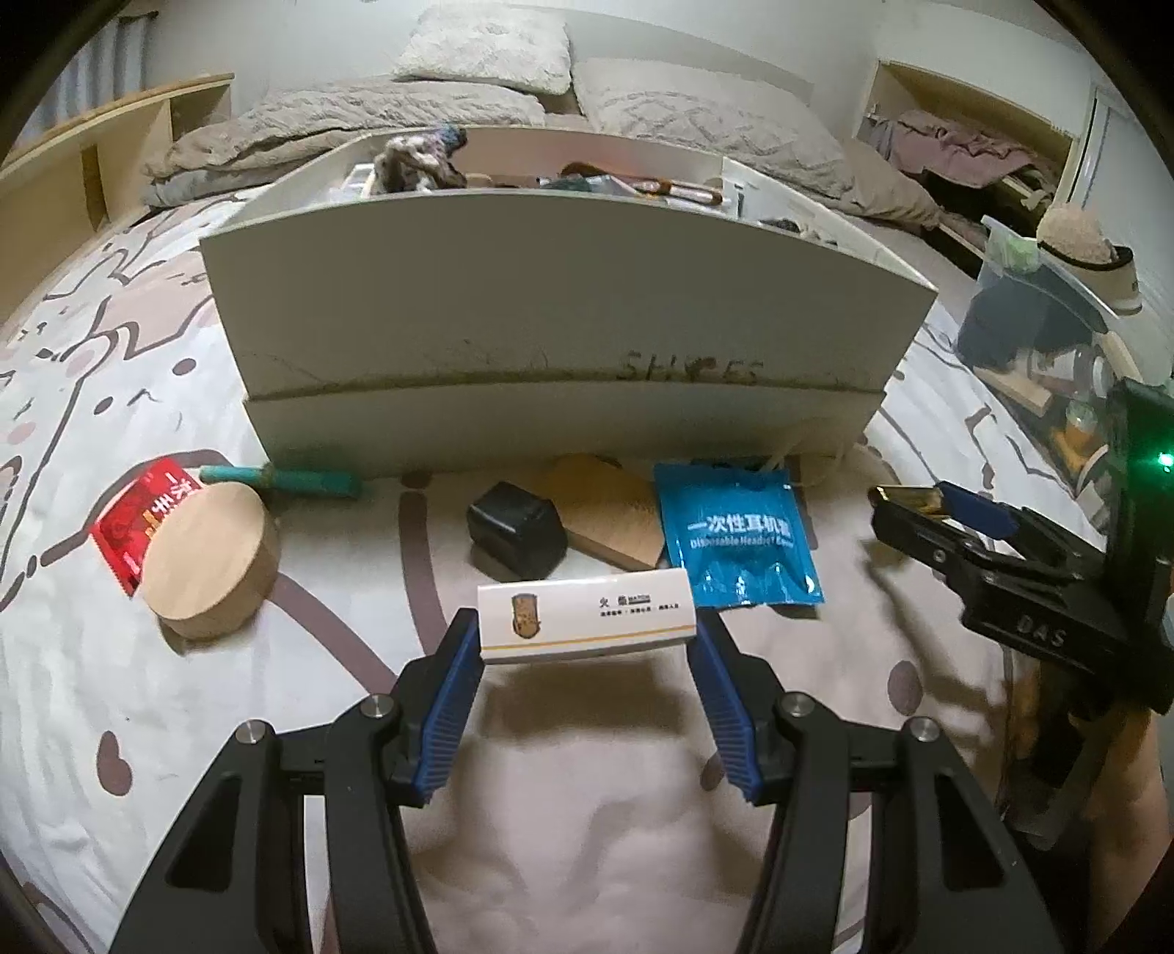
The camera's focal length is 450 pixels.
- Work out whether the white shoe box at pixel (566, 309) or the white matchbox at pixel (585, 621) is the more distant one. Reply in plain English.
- Of the white shoe box at pixel (566, 309) and the white matchbox at pixel (585, 621), the camera is farther from the white shoe box.
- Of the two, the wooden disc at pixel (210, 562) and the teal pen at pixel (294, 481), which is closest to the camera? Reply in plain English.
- Of the wooden disc at pixel (210, 562) and the teal pen at pixel (294, 481), the lower depth value goes to the wooden disc.
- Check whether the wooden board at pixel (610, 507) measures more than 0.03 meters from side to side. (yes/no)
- Yes
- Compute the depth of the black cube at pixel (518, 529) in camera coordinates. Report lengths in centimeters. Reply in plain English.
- The z-distance from the camera to the black cube at pixel (518, 529) is 14.8 centimeters.
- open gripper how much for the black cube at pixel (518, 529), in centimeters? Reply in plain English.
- From the image, the width of the black cube at pixel (518, 529) is estimated at 3.8 centimeters.
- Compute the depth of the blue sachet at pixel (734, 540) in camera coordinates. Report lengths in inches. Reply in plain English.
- From the viewpoint of this photo, the blue sachet at pixel (734, 540) is 6.5 inches away.
